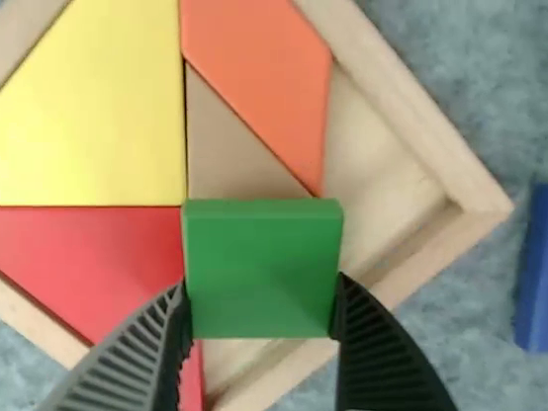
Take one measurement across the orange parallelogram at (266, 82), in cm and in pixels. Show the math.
Real size ≈ 2.5 cm
Edge pixels: (235, 112), (317, 34)
Size in the image = √((317 - 235)² + (112 - 34)²) = 113 px
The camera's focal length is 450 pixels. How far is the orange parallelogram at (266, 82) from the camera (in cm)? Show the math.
Depth = focal length · real size / size in the image = 450 · 2.5 / 113 = 10.0 cm
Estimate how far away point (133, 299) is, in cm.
12.5
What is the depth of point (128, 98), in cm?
10.5
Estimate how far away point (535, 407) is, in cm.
14.2
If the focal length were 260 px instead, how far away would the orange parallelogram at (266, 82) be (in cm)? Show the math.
Depth = focal length · real size / size in the image = 260 · 2.5 / 113 = 5.8 cm
